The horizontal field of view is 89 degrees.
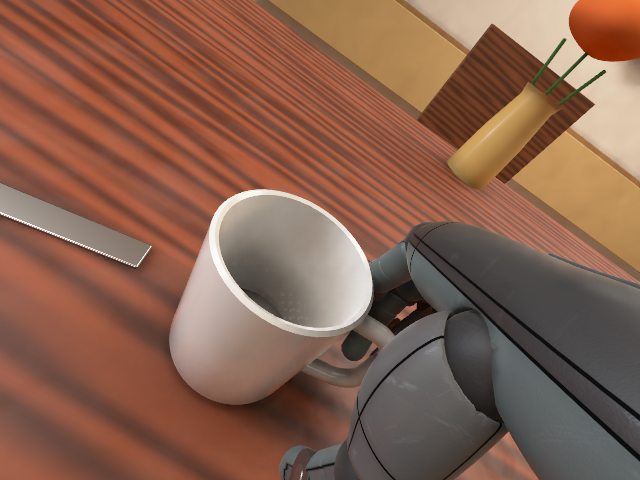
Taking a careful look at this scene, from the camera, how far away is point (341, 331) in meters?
0.138

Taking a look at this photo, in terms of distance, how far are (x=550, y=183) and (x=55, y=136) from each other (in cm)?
403.1

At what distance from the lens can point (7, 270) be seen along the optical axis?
177mm

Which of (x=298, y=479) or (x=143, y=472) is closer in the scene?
(x=298, y=479)

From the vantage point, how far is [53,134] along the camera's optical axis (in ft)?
0.817

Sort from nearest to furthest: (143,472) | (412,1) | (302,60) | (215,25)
(143,472), (215,25), (302,60), (412,1)

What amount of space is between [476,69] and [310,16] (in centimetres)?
241.3

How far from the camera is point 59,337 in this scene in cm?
16.9

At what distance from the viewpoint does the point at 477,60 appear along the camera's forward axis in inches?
50.19

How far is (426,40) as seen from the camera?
2.956 meters

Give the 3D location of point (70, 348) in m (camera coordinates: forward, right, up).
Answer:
(0.169, -0.128, -0.056)

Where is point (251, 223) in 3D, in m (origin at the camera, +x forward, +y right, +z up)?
(0.187, -0.039, 0.009)

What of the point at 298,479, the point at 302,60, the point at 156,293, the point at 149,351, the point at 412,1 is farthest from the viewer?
the point at 412,1

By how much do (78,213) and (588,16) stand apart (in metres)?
0.737

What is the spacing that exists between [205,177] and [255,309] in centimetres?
21.3

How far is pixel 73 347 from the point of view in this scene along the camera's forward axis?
0.556 feet

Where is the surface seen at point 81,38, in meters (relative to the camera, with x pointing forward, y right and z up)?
(0.346, -0.251, 0.212)

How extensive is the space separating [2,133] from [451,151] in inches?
31.88

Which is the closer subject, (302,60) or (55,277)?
(55,277)

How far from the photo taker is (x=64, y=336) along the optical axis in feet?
0.560

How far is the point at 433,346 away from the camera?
0.270ft

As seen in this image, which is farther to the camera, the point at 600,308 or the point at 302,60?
the point at 302,60

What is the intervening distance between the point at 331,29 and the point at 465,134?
7.649 feet
